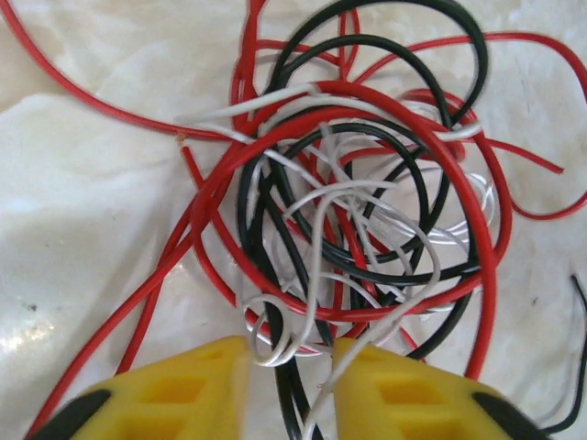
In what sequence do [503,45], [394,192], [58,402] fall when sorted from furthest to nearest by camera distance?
[503,45] > [394,192] > [58,402]

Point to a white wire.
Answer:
[316,403]

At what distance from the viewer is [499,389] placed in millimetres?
172

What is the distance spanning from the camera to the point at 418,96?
0.577ft

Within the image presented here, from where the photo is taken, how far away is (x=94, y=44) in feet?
0.39

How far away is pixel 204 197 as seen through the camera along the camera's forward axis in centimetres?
10.2

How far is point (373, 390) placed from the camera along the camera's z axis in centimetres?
6.5

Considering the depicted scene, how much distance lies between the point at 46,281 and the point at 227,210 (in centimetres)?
5.7

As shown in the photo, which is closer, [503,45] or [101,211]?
[101,211]

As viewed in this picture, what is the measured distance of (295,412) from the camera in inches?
4.41

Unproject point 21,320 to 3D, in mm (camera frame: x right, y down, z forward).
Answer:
(-72, 26, 97)

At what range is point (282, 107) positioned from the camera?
0.10 m

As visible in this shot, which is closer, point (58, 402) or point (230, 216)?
point (58, 402)

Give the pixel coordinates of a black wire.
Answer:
(292,398)

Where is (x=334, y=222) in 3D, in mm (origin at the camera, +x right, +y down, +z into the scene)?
(16, 0, 124)

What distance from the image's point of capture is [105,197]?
0.365ft

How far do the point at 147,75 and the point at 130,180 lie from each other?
3.8cm

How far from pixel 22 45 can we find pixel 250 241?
0.09 metres

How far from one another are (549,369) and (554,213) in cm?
9.2
